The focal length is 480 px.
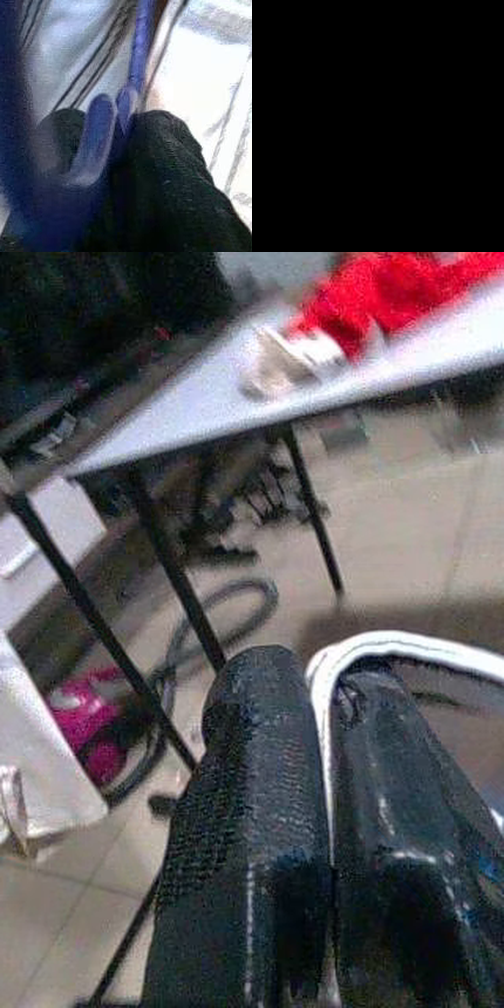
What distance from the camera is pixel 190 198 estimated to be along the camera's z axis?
0.067 meters

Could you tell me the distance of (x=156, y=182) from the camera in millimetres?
70

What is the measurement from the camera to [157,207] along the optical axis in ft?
0.221

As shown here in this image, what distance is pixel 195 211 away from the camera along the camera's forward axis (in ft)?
0.213

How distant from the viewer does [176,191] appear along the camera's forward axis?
0.068 meters

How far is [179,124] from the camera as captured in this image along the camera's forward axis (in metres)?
0.085

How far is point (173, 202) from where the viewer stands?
0.067 m
